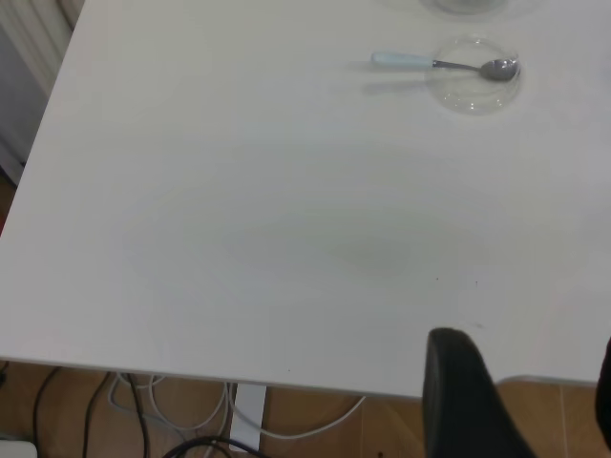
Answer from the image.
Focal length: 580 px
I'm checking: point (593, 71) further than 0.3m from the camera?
Yes.

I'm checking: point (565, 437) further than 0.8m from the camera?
Yes.

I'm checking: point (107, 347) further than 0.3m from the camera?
Yes.

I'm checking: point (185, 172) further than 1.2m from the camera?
No.

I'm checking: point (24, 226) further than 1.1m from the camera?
No.

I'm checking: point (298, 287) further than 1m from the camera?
No.

